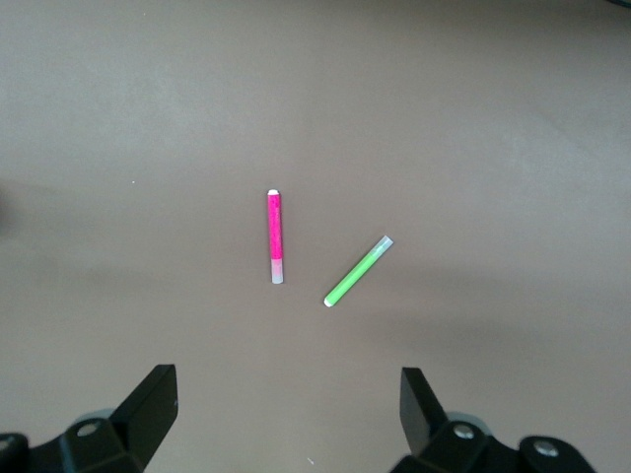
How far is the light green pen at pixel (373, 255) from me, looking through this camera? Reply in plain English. Roughly 0.542 meters.
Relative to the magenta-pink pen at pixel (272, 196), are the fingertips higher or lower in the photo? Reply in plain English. In the photo, the fingertips appear lower than the magenta-pink pen at pixel (272, 196).
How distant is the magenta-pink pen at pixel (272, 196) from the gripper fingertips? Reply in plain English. The fingertips are 0.381 meters from the magenta-pink pen at pixel (272, 196).
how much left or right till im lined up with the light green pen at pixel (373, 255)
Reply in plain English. It comes to 0.093 meters to the right.
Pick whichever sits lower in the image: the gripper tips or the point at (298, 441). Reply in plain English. The point at (298, 441) is lower in the image.
